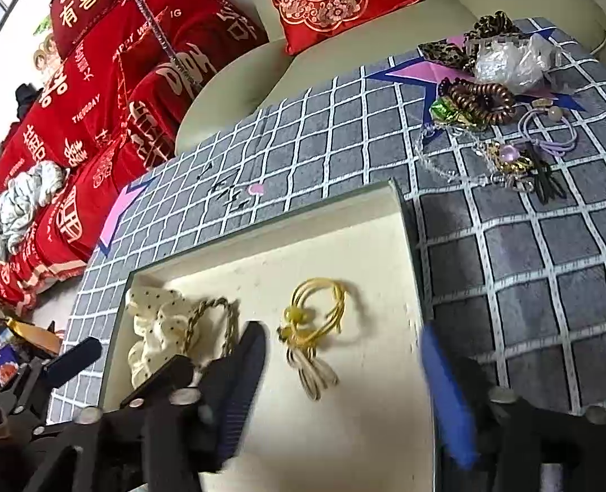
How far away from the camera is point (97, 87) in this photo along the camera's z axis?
55.34 inches

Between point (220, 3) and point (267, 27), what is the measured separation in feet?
1.556

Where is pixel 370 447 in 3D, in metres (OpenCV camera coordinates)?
(0.035, 0.113, 0.168)

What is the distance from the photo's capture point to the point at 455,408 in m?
0.073

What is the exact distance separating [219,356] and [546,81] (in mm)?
362

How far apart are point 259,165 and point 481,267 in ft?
0.876

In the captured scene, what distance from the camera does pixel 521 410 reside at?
0.064m

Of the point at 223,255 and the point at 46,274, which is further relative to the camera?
the point at 46,274

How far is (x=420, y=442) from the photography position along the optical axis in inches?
6.13

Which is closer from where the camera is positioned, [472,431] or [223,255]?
[472,431]

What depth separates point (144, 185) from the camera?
1.861ft

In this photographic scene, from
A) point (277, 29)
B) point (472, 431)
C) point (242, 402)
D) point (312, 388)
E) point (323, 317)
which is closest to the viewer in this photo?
point (472, 431)

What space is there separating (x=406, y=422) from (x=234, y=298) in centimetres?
17.0

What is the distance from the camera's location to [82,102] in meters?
1.484

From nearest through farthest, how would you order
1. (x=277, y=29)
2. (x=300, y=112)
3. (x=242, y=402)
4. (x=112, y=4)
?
(x=242, y=402)
(x=300, y=112)
(x=277, y=29)
(x=112, y=4)

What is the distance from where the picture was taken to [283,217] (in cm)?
26.3

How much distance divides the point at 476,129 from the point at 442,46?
0.373ft

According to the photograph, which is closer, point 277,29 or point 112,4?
point 277,29

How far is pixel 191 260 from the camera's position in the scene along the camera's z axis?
0.313 meters

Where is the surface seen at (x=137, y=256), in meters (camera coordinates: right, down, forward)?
(-0.223, 0.015, 0.428)

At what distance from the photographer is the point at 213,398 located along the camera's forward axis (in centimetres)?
8.0

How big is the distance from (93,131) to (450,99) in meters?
1.888

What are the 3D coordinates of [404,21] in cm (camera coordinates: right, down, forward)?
(21.7, -51.3, 64.5)
